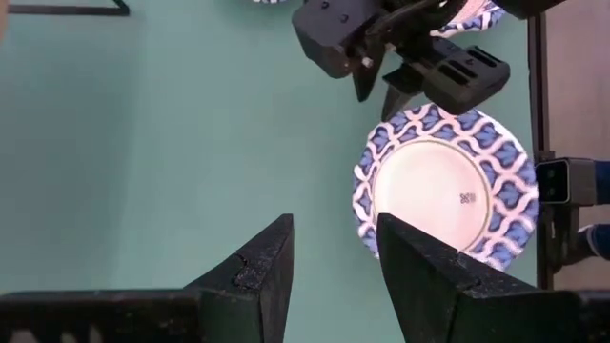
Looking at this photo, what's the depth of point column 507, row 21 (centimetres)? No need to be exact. 39
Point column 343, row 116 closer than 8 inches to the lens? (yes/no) No
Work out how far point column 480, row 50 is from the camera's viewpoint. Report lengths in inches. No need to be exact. 9
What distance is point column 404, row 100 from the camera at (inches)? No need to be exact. 11
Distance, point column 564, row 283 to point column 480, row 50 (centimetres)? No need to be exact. 29
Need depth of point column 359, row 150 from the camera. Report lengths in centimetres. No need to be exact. 38
